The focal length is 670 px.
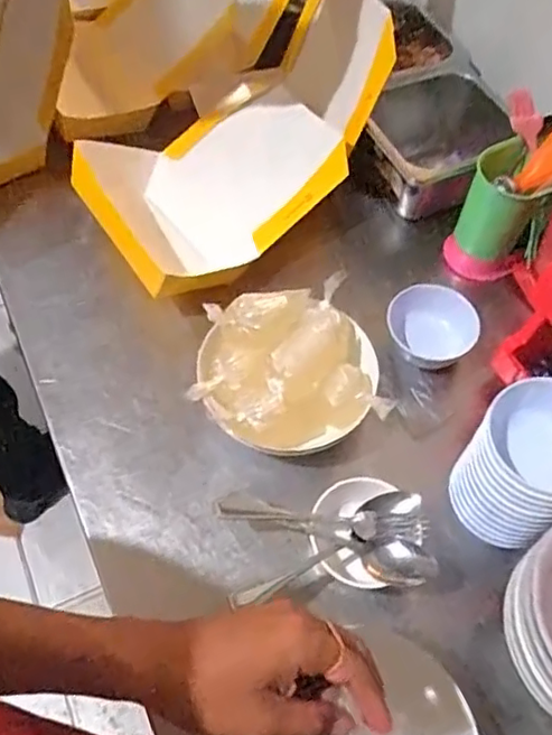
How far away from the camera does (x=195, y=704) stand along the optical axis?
35.3cm

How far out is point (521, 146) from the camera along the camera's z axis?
70.6 cm

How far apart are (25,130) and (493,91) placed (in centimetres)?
80.6

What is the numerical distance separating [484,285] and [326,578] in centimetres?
40.5

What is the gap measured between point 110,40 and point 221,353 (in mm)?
661

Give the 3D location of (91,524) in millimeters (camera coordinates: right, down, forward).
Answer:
(-165, 140, 600)

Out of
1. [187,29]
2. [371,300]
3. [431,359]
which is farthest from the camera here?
[187,29]

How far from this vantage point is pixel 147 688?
0.353 m

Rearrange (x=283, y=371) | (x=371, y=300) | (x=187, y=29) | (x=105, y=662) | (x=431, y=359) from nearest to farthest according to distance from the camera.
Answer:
(x=105, y=662), (x=283, y=371), (x=431, y=359), (x=371, y=300), (x=187, y=29)

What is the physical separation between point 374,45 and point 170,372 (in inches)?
16.67

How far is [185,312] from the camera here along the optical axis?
71.3 cm

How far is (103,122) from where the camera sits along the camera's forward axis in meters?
0.840

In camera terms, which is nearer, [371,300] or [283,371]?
[283,371]

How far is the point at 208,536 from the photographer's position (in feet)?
1.960

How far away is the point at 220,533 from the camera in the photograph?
597 mm

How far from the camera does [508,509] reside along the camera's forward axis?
0.525m

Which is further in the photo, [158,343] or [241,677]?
[158,343]

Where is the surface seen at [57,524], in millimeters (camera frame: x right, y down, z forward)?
(-484, 349, 1493)

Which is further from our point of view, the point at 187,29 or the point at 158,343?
the point at 187,29

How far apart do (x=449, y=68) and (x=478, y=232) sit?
0.777ft

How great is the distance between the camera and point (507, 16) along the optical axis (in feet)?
2.499

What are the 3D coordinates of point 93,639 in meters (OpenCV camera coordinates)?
(-0.096, 0.143, 0.354)

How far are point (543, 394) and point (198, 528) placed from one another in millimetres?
318
